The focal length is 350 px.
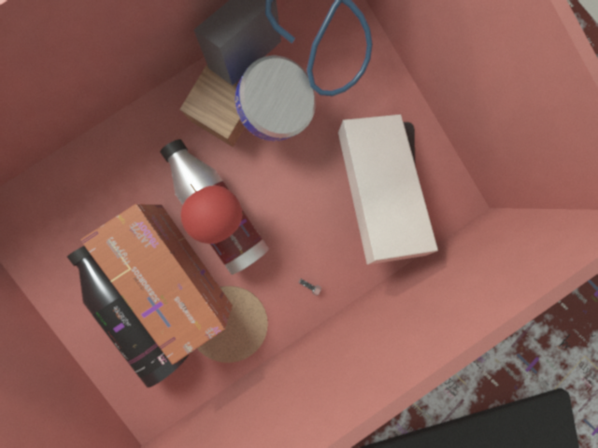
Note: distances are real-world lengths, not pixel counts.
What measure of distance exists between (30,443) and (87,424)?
0.250ft

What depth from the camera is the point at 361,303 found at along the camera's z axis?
456 millimetres

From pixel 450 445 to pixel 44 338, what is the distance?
56.4 cm

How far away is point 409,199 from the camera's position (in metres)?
0.402

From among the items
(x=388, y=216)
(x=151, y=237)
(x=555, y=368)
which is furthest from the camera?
(x=555, y=368)

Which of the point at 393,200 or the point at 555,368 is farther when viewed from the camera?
the point at 555,368

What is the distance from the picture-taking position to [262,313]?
0.465 m

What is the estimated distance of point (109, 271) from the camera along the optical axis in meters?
0.359

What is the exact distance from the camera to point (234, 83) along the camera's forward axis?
0.378 metres

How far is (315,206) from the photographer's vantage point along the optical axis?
18.39 inches

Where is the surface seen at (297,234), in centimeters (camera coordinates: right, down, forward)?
(-0.2, 1.5, 46.7)

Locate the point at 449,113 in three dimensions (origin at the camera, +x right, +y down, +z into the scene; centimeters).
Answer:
(19.2, -14.1, 44.1)

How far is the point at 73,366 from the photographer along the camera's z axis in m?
0.441

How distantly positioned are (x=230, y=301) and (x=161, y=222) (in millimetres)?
140

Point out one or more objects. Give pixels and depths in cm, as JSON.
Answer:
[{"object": "can", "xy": [275, 98], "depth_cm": 36.4}, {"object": "box", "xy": [385, 189], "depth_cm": 40.3}, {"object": "block", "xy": [237, 37], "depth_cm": 33.9}]

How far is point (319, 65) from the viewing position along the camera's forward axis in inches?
17.99

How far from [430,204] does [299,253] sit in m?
0.194

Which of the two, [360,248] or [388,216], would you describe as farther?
[360,248]
